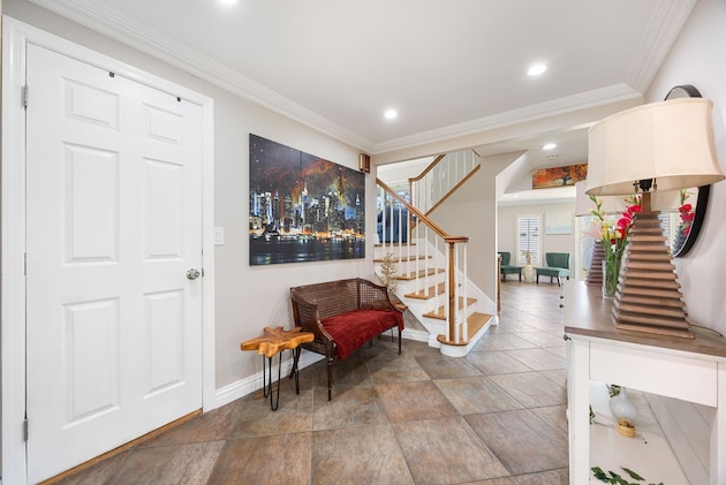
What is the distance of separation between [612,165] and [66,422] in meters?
2.76

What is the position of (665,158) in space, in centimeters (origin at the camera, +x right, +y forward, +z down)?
(97, 87, -27)

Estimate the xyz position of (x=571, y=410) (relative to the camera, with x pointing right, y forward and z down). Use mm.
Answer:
(848, 1103, 686)

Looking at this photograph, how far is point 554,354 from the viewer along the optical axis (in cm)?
288

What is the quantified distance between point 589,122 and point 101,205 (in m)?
3.58

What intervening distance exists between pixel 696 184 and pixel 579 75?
1458 mm

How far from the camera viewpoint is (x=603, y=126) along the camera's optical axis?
39.9 inches

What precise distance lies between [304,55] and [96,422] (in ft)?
8.21

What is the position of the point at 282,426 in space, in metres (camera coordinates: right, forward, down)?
(-0.52, 1.79, 1.21)

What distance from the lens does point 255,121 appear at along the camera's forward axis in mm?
2247

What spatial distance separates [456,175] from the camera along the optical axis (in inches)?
178

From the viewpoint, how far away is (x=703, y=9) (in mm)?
1241

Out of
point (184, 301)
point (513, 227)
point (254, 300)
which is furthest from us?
point (513, 227)

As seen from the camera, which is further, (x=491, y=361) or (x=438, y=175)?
(x=438, y=175)

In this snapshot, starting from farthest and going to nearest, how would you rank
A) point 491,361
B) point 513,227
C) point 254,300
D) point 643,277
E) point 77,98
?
point 513,227, point 491,361, point 254,300, point 77,98, point 643,277

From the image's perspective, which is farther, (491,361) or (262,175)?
(491,361)

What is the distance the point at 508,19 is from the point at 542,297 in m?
5.91

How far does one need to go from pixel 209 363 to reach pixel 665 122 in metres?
2.65

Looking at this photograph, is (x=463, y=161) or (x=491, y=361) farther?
(x=463, y=161)

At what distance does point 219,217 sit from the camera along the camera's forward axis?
202cm

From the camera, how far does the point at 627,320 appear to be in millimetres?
1044

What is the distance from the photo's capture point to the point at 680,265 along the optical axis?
1.42m

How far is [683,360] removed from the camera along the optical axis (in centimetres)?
89
